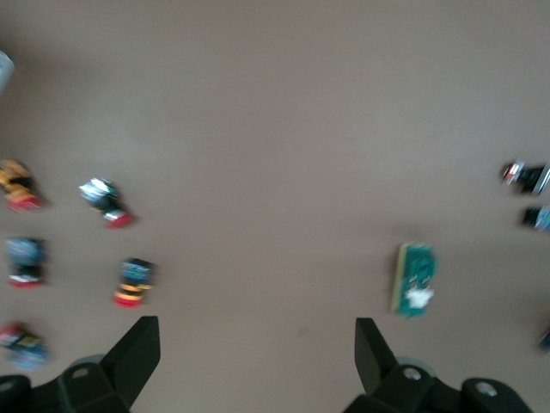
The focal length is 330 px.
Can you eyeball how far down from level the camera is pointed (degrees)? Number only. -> 84
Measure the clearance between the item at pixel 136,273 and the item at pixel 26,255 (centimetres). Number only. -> 13
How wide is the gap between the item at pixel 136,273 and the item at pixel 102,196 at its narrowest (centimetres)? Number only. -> 5
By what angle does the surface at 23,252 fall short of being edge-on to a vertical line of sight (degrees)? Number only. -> 82
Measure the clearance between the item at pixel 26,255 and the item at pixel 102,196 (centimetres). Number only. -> 11
